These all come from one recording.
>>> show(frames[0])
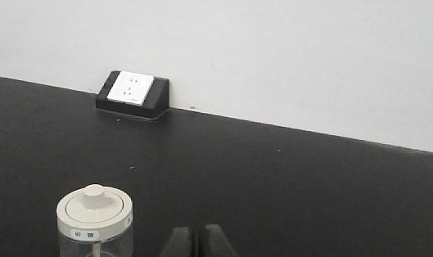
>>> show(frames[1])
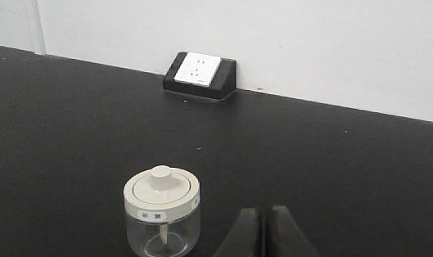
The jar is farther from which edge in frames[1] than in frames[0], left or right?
left
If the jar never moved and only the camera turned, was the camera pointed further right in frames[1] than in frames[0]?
no
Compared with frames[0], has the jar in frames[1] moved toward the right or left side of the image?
right
